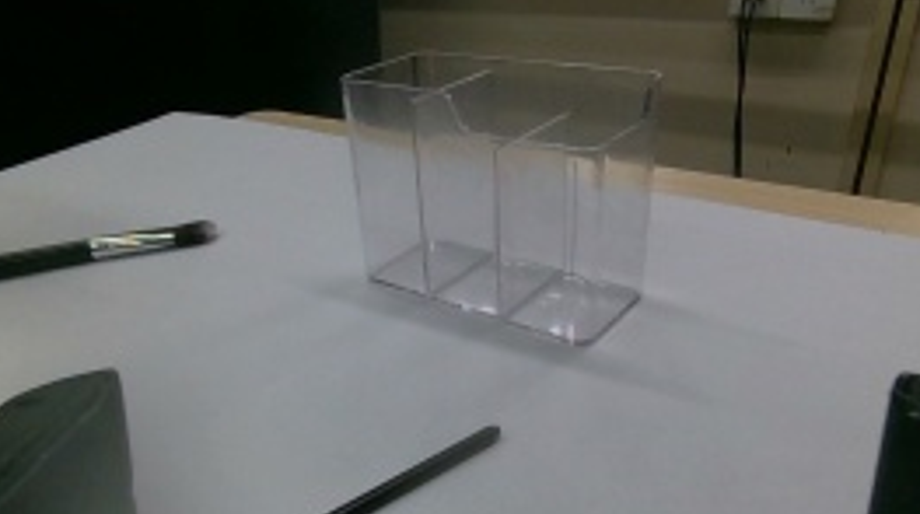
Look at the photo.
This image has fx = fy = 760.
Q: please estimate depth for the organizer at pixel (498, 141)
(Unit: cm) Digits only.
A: 29.5
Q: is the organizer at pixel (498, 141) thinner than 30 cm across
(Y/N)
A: Y.
